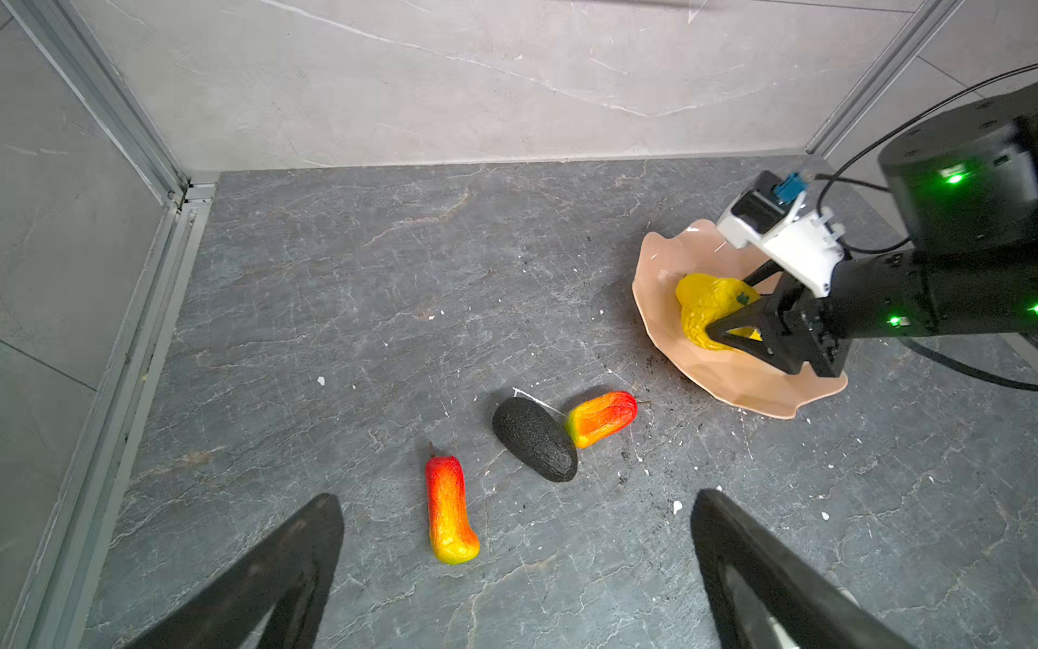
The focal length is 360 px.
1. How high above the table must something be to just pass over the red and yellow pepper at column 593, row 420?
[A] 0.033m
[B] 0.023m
[A]
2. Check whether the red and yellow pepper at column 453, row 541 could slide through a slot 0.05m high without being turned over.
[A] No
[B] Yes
[B]
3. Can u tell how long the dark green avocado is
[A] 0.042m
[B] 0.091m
[B]
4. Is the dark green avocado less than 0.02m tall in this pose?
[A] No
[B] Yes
[A]
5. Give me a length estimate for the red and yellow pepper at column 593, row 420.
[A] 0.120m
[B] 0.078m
[B]
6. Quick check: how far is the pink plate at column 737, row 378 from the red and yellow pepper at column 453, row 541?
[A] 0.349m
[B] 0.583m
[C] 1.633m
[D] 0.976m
[A]
